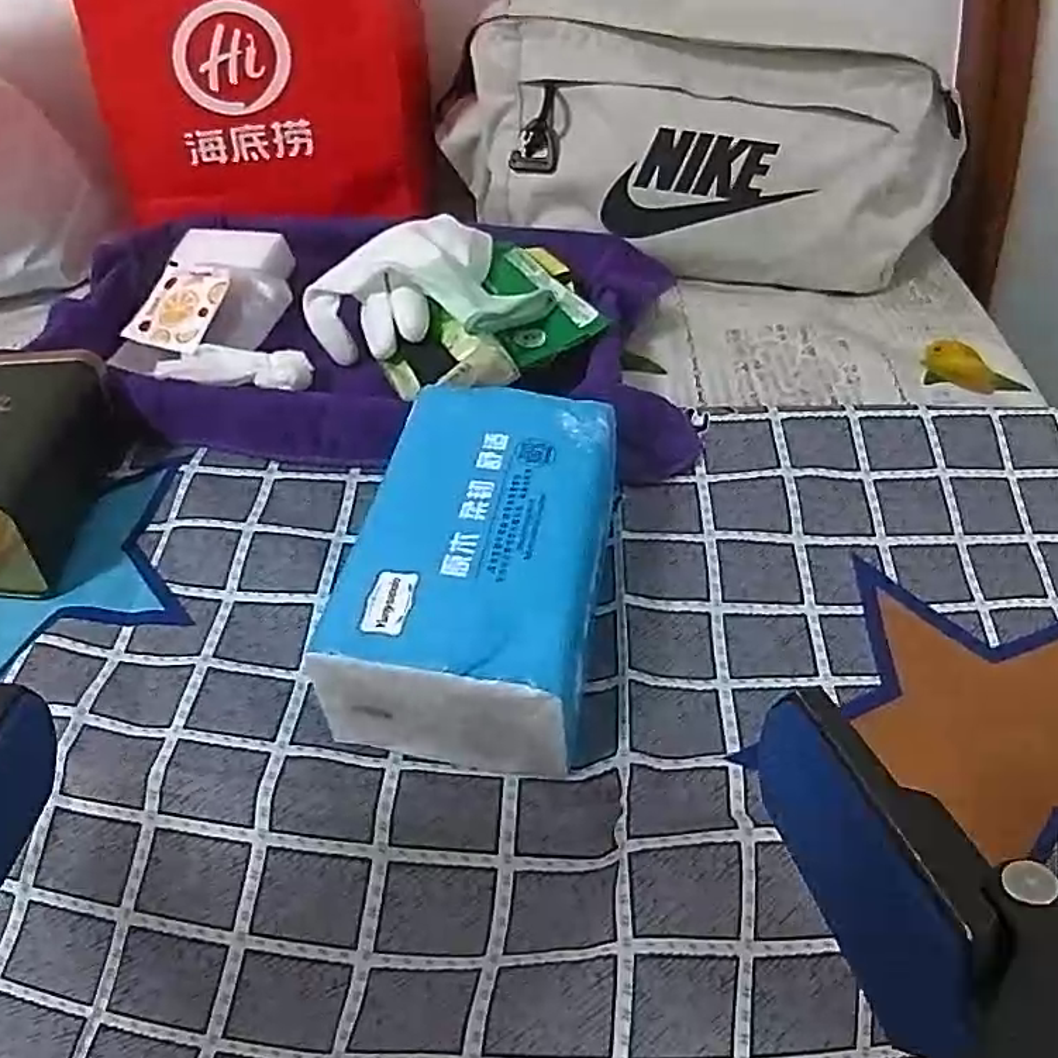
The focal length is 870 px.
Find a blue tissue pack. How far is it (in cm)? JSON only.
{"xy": [448, 644], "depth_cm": 27.4}
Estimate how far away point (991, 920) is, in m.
0.059
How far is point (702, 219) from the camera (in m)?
0.522
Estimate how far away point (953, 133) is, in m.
0.556
